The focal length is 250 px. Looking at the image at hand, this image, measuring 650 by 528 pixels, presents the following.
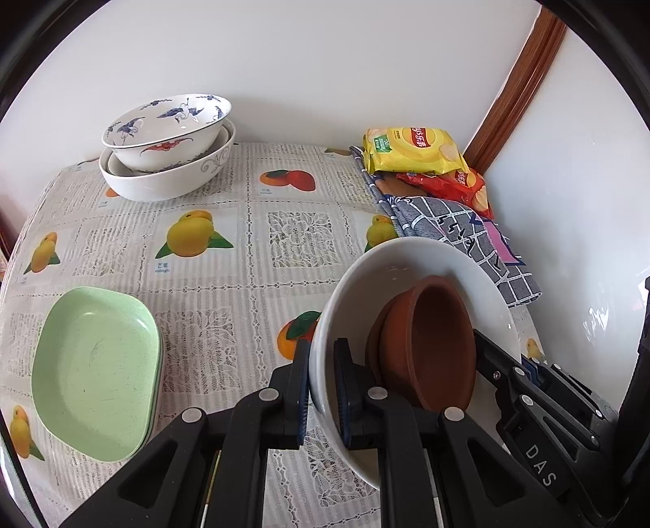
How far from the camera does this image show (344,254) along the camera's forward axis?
300 millimetres

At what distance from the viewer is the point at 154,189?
0.726ft

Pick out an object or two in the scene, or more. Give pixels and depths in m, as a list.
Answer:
- blue-patterned bowl (167, 130): 0.279 m
- fruit-print tablecloth (228, 260): 0.253 m
- white bowl (171, 179): 0.221 m

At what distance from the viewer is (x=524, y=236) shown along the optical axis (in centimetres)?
44.8

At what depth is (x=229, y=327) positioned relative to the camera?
0.712 feet

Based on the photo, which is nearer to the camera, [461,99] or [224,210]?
[224,210]

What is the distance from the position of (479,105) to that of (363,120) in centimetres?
32.2

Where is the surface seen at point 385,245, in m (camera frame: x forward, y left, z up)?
(0.107, -0.028, 0.016)

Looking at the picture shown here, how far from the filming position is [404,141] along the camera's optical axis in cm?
36.5

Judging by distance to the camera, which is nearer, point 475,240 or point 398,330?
point 398,330

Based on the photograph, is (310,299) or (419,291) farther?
(310,299)

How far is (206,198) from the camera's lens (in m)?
0.29

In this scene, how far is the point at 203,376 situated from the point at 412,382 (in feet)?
0.58

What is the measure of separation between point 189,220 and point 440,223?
13.18 inches

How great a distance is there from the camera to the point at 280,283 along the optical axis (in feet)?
0.84

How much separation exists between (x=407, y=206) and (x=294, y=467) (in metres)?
0.33

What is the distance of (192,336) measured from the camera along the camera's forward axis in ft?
0.66

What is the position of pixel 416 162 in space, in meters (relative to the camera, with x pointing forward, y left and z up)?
(0.358, -0.158, 0.200)
